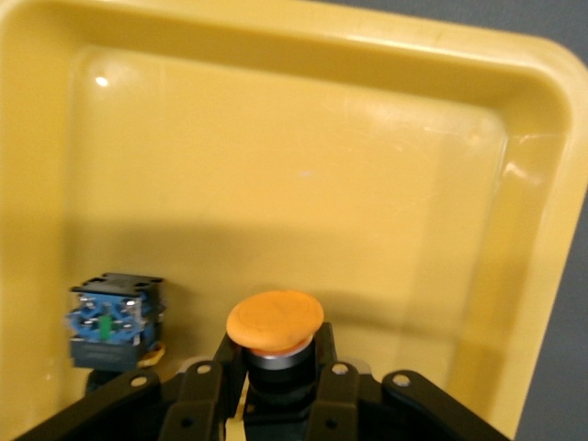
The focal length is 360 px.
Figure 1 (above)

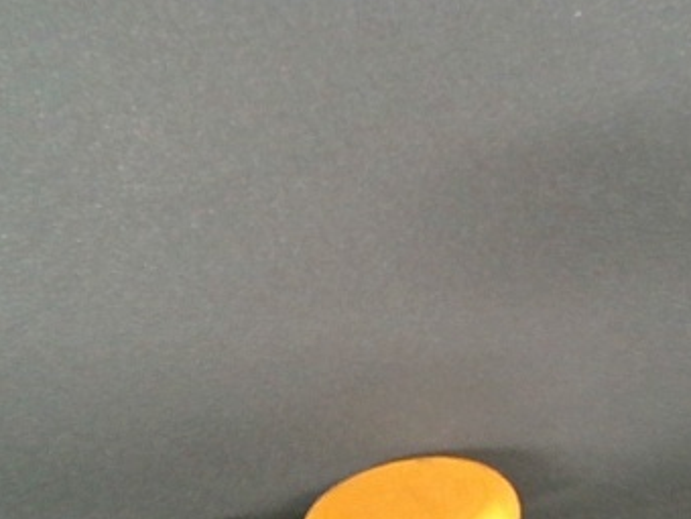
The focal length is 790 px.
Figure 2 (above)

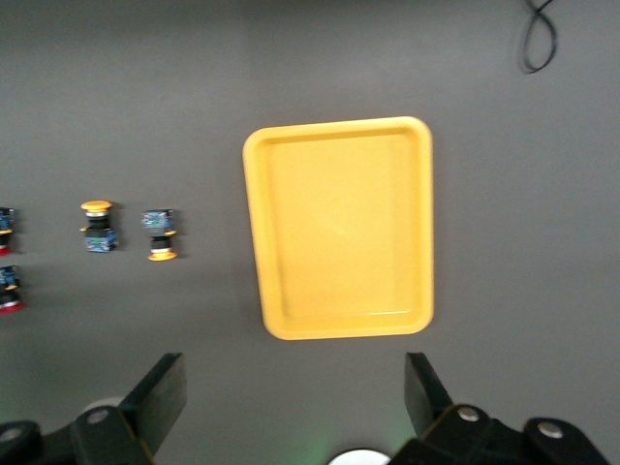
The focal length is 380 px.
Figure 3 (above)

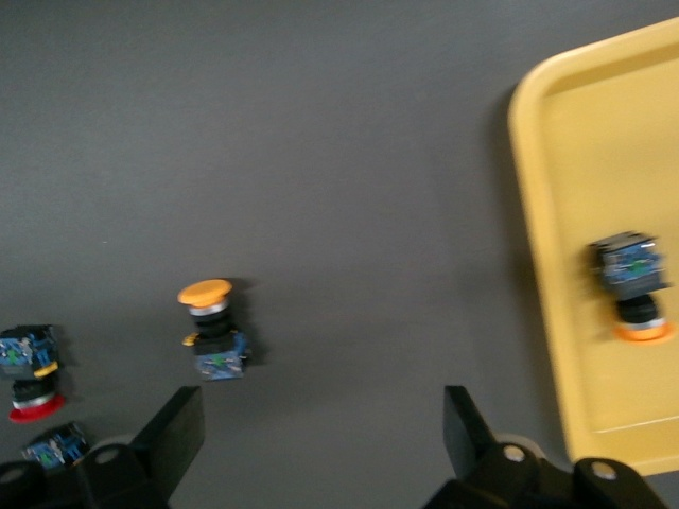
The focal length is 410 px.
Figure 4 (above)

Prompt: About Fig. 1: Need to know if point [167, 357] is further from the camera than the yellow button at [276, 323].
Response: yes

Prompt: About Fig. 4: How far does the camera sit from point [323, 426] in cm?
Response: 37.4 centimeters

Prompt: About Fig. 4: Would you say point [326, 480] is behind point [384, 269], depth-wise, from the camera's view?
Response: yes

